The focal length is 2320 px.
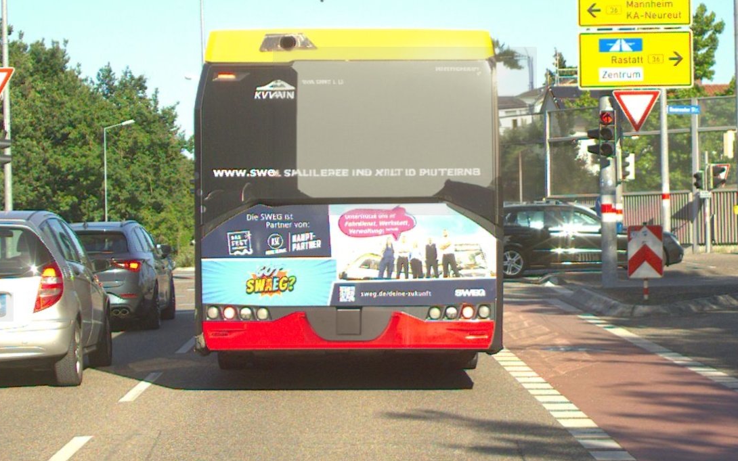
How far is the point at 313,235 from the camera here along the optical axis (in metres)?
18.9

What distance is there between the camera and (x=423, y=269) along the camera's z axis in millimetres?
18927

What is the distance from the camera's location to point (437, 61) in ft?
62.1

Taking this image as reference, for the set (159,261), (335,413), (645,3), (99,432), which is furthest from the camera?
(645,3)

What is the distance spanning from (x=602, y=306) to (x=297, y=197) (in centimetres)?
1623

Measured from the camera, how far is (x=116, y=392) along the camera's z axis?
1973 cm

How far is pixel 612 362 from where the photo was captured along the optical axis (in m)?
23.3

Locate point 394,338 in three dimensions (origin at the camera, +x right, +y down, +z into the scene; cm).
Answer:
(21, 88, 1896)

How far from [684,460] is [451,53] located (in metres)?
5.51

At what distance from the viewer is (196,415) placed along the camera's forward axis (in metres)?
17.5

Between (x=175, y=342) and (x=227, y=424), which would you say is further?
(x=175, y=342)

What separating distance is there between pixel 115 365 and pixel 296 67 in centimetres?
542

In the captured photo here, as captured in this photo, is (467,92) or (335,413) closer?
(335,413)

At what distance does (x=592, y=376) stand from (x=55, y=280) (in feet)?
16.4

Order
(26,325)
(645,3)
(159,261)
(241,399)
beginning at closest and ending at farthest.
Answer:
(241,399)
(26,325)
(159,261)
(645,3)

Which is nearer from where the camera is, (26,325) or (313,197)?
(313,197)

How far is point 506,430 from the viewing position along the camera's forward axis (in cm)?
1647

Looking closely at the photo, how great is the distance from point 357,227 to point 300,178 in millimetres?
617

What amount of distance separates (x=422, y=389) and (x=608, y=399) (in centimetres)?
185

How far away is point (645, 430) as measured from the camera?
16.4 metres

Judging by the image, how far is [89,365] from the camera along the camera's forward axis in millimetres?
20568

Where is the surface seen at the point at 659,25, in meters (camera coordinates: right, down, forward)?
(5.06, -3.55, 40.51)

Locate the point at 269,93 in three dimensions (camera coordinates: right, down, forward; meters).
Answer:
(-0.81, -1.11, 18.93)
